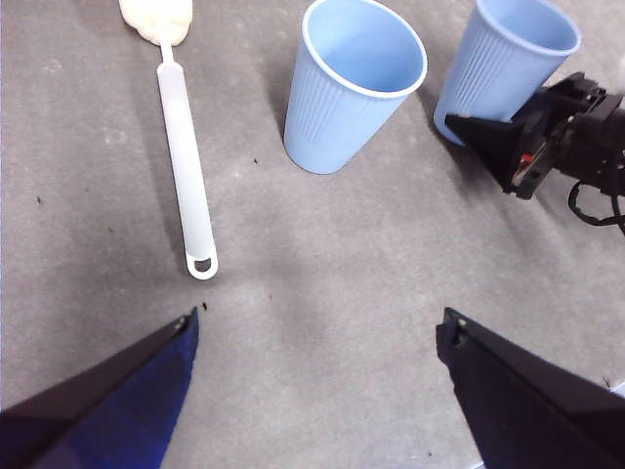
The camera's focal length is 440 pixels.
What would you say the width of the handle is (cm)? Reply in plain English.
Edge to edge, the handle spans 1.9cm.

